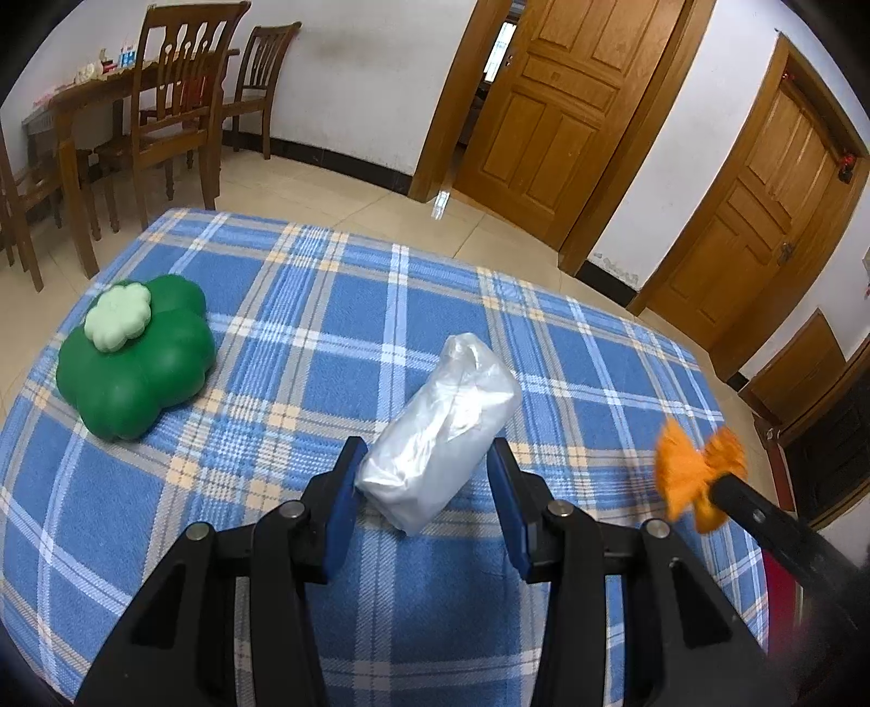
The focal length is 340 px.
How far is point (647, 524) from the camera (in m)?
0.06
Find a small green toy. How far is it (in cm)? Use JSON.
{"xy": [161, 337], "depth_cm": 11.0}
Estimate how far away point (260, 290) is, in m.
0.18
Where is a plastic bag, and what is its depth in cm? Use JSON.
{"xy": [427, 452], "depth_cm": 9.8}
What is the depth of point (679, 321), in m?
1.71
